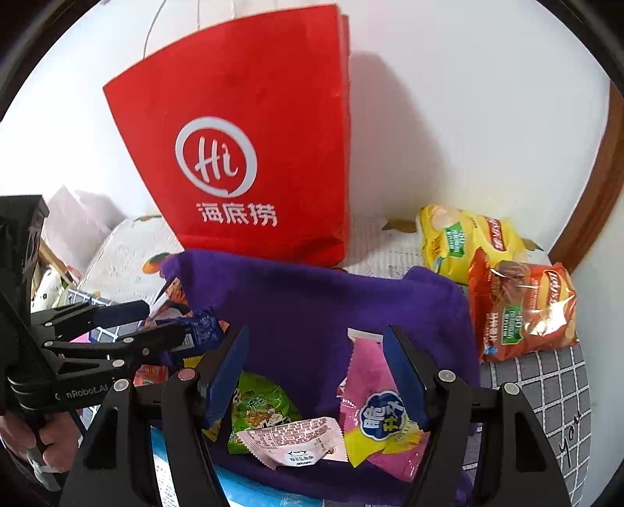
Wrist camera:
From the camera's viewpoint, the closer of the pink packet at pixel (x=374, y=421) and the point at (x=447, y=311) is the pink packet at pixel (x=374, y=421).
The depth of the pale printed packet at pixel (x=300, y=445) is 14cm.
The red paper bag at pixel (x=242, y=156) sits 17cm from the camera.
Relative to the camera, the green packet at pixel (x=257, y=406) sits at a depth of 15cm.
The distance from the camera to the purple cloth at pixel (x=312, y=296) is 25cm.
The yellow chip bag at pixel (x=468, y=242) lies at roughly 24cm from the camera.
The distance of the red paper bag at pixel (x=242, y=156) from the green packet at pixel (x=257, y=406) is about 19cm.
